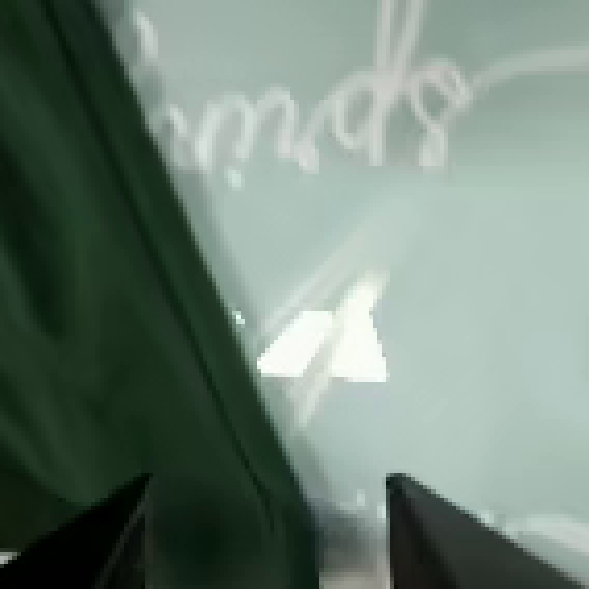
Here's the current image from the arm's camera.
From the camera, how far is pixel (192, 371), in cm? 28.6
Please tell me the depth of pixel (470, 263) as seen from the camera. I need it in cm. 21.6
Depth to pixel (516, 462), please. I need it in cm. 24.2
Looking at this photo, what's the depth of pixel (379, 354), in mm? 245
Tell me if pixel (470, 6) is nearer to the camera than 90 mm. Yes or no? No.
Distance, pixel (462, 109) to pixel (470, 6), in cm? 2.1
